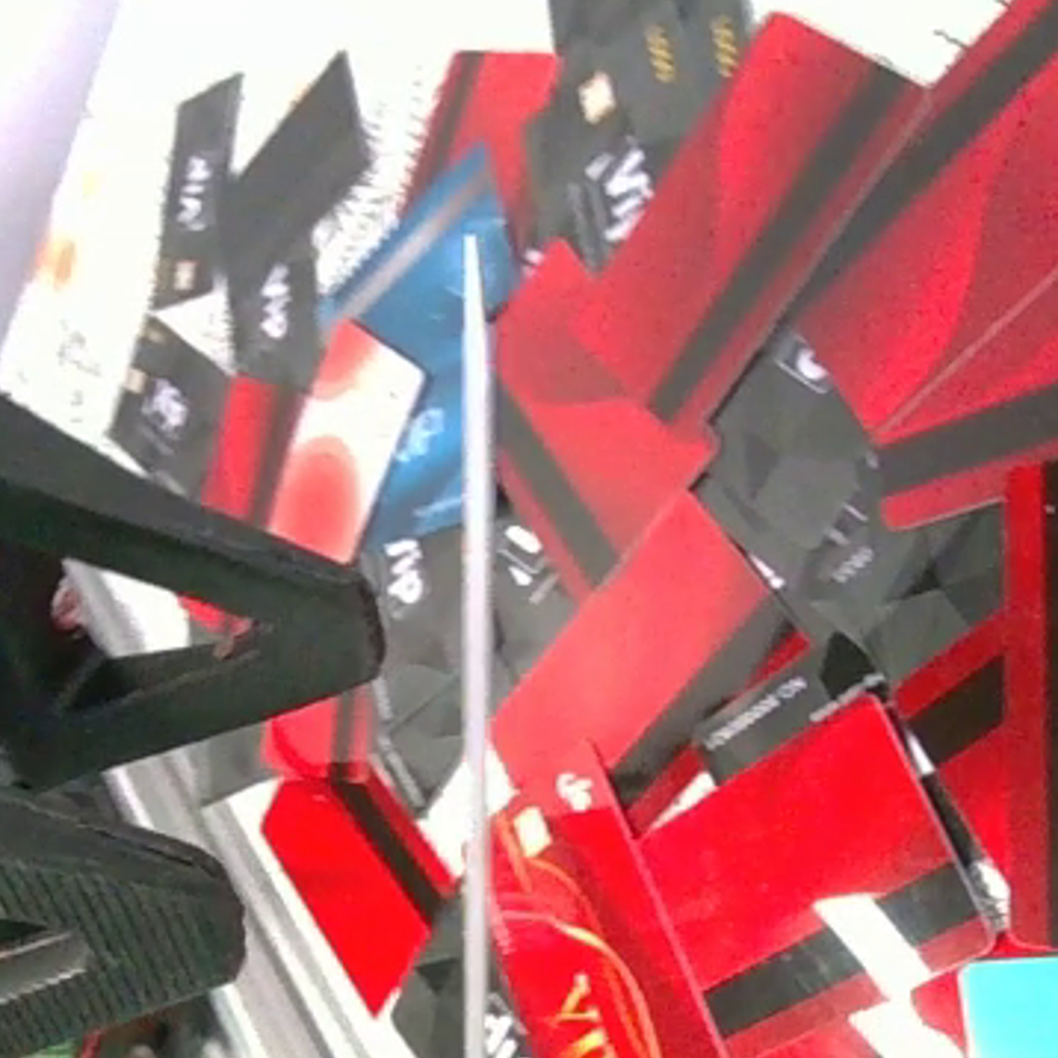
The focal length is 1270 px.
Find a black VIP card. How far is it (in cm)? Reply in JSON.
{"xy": [205, 119], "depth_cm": 48.7}
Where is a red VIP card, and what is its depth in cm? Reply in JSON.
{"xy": [805, 122], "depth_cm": 27.5}
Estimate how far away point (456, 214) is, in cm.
36.4
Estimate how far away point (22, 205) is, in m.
0.623
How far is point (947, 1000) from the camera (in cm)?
23.3
